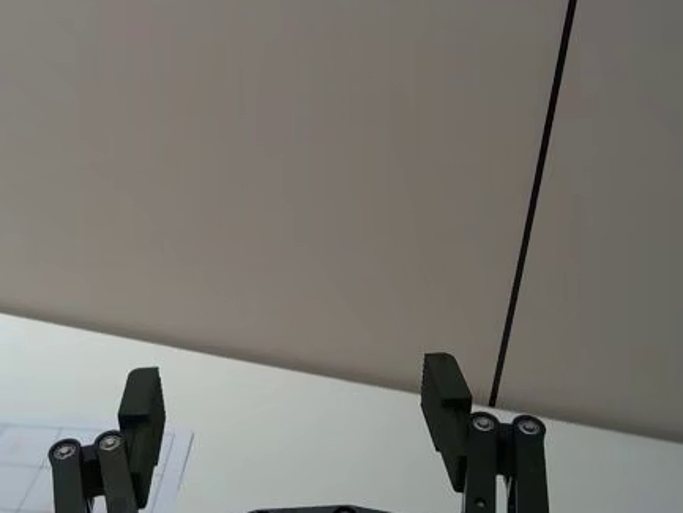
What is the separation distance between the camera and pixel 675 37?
1.114 ft

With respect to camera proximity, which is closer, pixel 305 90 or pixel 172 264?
pixel 305 90

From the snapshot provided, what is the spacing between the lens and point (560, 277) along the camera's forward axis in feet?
1.383

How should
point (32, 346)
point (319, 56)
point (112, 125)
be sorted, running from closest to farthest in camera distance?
point (319, 56), point (112, 125), point (32, 346)

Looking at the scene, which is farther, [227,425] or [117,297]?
[117,297]

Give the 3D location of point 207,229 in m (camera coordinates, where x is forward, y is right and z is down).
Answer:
(0.457, -0.100, -0.020)

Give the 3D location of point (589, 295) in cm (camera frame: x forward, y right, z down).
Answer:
(42.4, 16.0, 2.5)

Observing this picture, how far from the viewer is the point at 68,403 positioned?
0.445 metres

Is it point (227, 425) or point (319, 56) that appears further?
point (227, 425)

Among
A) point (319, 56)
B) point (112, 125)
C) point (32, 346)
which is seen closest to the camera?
point (319, 56)

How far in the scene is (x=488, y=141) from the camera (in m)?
0.385

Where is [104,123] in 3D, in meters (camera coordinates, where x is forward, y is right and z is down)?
(0.429, -0.171, -0.096)

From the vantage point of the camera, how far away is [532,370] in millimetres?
462

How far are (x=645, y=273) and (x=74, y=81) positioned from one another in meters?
0.401

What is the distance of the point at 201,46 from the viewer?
389mm

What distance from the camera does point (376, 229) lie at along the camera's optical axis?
0.430 meters

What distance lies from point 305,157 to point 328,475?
21.2 cm

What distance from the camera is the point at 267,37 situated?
37.8 cm

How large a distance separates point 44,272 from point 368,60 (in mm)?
327

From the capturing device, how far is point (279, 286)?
0.469m

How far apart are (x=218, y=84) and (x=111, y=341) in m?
0.237

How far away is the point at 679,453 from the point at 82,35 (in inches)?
19.47

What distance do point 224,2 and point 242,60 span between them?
1.46 inches
